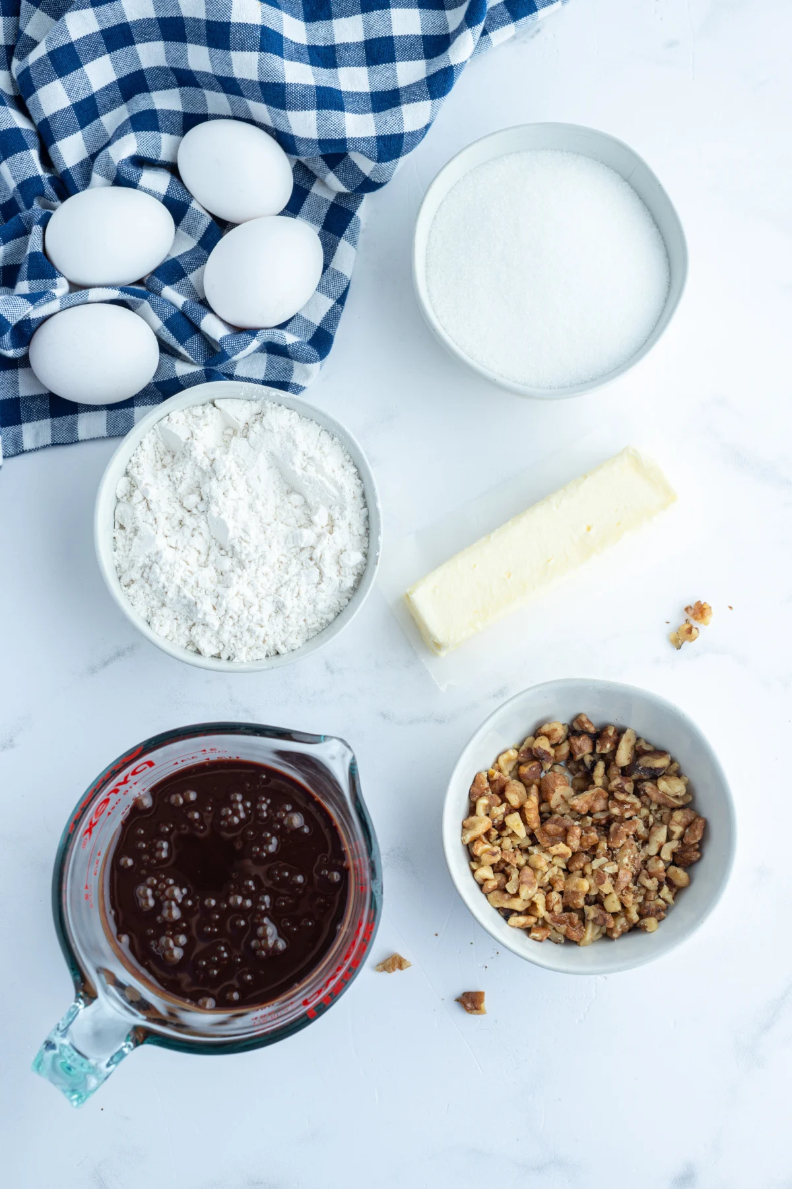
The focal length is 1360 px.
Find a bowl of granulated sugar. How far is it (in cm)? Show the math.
Position in the image: (549, 259)
Opposite edges: (447, 164), (649, 350)
Apparent size = √((649 − 447)² + (350 − 164)²) = 275 px
True size ≈ 11.4 cm
Depth = focal length × true size / apparent size = 1360 × 11.4 / 275 = 56.4 cm
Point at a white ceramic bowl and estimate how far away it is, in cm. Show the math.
Position in the image: (659, 735)
Opposite edges: (550, 683), (650, 961)
Apparent size = √((650 − 550)² + (961 − 683)²) = 295 px
True size ≈ 12.0 cm
Depth = focal length × true size / apparent size = 1360 × 12.0 / 295 = 55.3 cm
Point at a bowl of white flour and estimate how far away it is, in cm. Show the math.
Position in the image: (239, 528)
Opposite edges: (153, 409), (322, 645)
Apparent size = √((322 − 153)² + (645 − 409)²) = 290 px
True size ≈ 11.5 cm
Depth = focal length × true size / apparent size = 1360 × 11.5 / 290 = 53.9 cm
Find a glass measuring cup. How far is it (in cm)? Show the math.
Position in the image: (126, 983)
Opposite edges: (55, 1083), (332, 737)
Apparent size = √((332 − 55)² + (1083 − 737)²) = 443 px
True size ≈ 16.7 cm
Depth = focal length × true size / apparent size = 1360 × 16.7 / 443 = 51.3 cm
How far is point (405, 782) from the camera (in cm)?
58.0
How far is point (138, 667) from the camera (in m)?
0.577
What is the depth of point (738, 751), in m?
0.595
